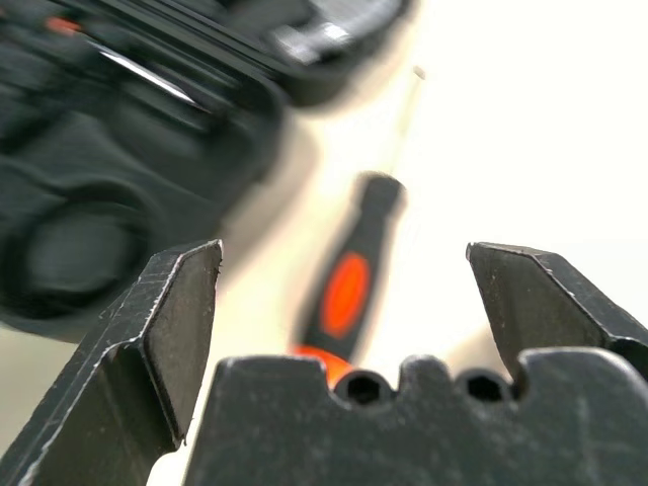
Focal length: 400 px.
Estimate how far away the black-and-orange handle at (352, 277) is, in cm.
15.1
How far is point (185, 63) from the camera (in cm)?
19.3
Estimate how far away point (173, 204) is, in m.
0.155
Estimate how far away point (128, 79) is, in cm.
19.0
